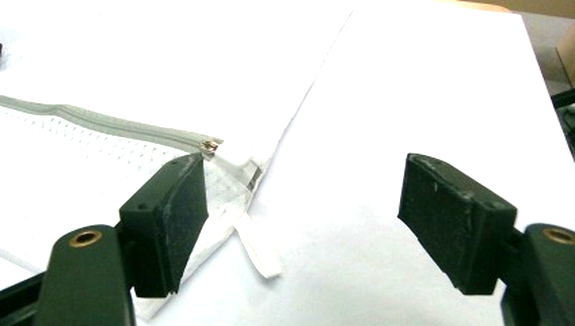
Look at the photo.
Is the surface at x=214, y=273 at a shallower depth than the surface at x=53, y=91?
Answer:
Yes.
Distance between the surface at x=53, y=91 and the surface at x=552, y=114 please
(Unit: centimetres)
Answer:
39.8 centimeters.
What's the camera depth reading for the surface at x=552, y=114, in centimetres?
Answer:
22.1 centimeters.
